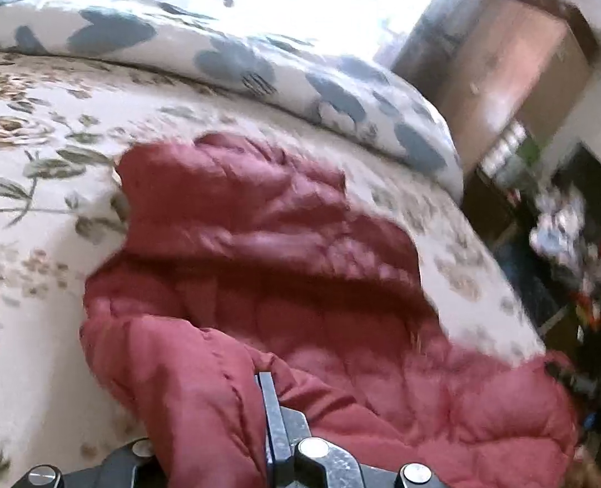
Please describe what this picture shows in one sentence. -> A red quilted puffer jacket lies on a floral-patterned bed, with a rolled or folded white and blue-grey bedcover behind it and the dark jaws of a gripper at the bottom edge.
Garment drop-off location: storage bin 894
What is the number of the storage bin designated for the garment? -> The designated storage bin is number 894.
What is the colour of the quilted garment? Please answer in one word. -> Red
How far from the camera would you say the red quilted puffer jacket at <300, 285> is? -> ~36.5 centimetres
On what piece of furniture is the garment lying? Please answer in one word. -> Bed
